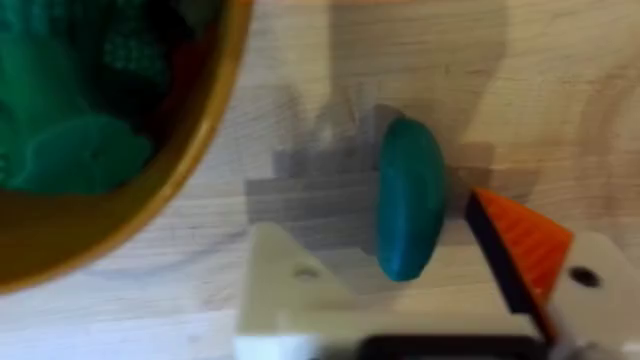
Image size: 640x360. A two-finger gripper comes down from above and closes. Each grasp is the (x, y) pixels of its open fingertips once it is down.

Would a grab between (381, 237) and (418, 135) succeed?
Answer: No

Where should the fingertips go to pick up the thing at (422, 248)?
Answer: [[350, 198], [446, 189]]

